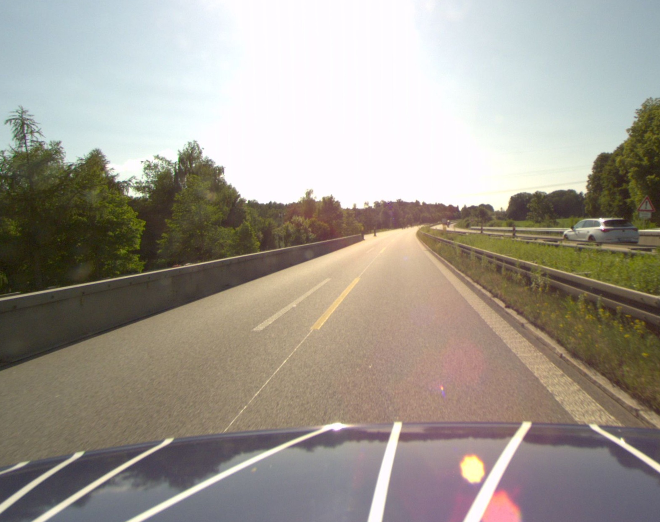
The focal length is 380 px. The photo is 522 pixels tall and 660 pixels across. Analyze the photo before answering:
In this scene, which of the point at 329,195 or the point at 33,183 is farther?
the point at 329,195

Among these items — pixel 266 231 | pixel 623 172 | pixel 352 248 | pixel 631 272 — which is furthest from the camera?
pixel 266 231

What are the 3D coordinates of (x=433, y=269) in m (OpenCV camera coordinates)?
(3.98, 0.33, 13.87)

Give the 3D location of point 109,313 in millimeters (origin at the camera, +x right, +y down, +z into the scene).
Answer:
(-3470, 814, 7099)

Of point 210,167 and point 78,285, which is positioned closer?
point 78,285

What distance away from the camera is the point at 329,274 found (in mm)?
14019

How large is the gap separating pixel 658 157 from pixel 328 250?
170 feet

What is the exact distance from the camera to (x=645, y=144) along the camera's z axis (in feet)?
156

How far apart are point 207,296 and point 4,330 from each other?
4.67m

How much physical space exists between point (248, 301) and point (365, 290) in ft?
9.53

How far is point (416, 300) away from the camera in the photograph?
27.5 feet

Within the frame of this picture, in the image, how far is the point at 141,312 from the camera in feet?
25.7

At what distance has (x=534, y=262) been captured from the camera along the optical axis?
675cm

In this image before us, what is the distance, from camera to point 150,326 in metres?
7.66

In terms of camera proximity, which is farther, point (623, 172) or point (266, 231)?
point (266, 231)

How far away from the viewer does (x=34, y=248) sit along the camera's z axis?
1457 centimetres

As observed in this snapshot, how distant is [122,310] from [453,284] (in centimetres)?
750

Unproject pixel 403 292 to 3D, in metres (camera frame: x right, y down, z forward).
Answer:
(1.94, 0.79, 9.51)

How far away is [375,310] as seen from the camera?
25.3 ft

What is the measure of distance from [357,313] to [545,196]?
5851 centimetres

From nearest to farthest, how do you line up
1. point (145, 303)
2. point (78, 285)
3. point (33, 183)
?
point (145, 303) < point (33, 183) < point (78, 285)

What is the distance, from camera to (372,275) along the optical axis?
1334 cm

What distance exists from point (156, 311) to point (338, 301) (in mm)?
3578
